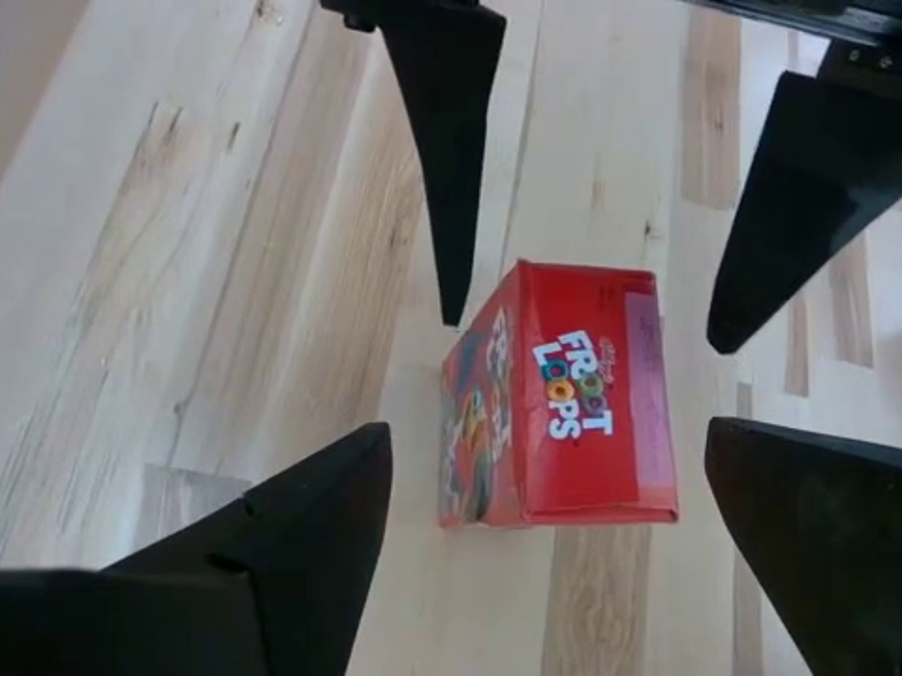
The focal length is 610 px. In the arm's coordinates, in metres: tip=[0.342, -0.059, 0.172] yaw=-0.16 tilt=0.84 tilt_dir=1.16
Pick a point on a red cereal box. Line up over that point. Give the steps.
Red cereal box: pixel (555, 421)
Where the gripper would land: (413, 559)
Gap right in the image ≈ 0.018 m
Gap up in the image ≈ 0.021 m
Image right, in the arm's axes = (cos(yaw), sin(yaw)) = (cos(-0.16), sin(-0.16)) = (0.987, -0.159)
Image up, in the arm's axes = (-sin(yaw), cos(yaw)) = (0.159, 0.987)
Move = gap right · image right + gap up · image up = 0.018 · (0.987, -0.159) + 0.021 · (0.159, 0.987) = (0.021, 0.018) m
Target = tip + move = (0.342, -0.059) + (0.021, 0.018) = (0.363, -0.041) m
Length of the move = √(0.021² + 0.018²) = 0.028 m
Already lined up (within 0.02 m)? 0.028 ≥ 0.02, so no
